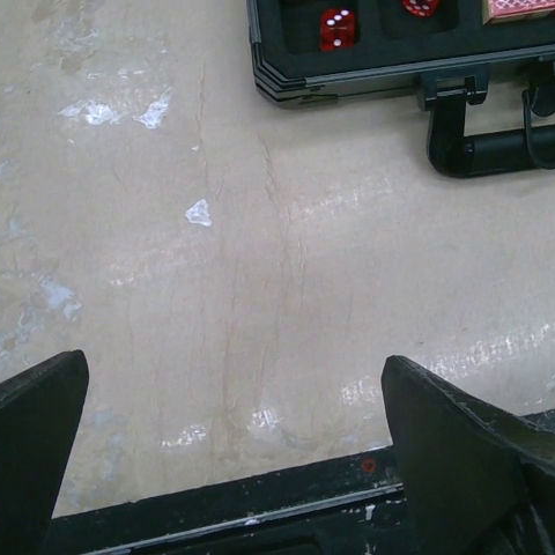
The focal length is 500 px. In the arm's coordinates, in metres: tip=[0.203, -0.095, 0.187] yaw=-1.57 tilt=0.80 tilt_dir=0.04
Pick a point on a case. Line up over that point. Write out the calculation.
Case: pixel (437, 57)
Spot straight below the gripper: (257, 306)
Gap right in the picture ≈ 0.097 m
Gap up in the picture ≈ 0.138 m
Picture right, in the arm's axes = (cos(yaw), sin(yaw)) = (cos(-1.57), sin(-1.57)) = (0.001, -1.000)
Picture up, in the arm's axes = (-sin(yaw), cos(yaw)) = (1.000, 0.001)
Move = gap right × picture right + gap up × picture up = 0.097 × (0.001, -1.000) + 0.138 × (1.000, 0.001) = (0.138, -0.097) m
Goal = tip + move = (0.203, -0.095) + (0.138, -0.097) = (0.341, -0.192) m
Distance to move = √(0.138² + (-0.097)²) = 0.169 m
Lined up already (within 0.02 m)? 0.169 ≥ 0.02, so no
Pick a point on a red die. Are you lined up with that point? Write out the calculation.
Red die: pixel (339, 23)
Spot straight below the gripper: (257, 306)
Gap right in the picture ≈ 0.045 m
Gap up in the picture ≈ 0.157 m
Picture right, in the arm's axes = (cos(yaw), sin(yaw)) = (cos(-1.57), sin(-1.57)) = (0.001, -1.000)
Picture up, in the arm's axes = (-sin(yaw), cos(yaw)) = (1.000, 0.001)
Move = gap right × picture right + gap up × picture up = 0.045 × (0.001, -1.000) + 0.157 × (1.000, 0.001) = (0.157, -0.045) m
Goal = tip + move = (0.203, -0.095) + (0.157, -0.045) = (0.360, -0.140) m
Distance to move = √(0.157² + (-0.045)²) = 0.163 m
Lined up (within 0.02 m)? 0.163 ≥ 0.02, so no
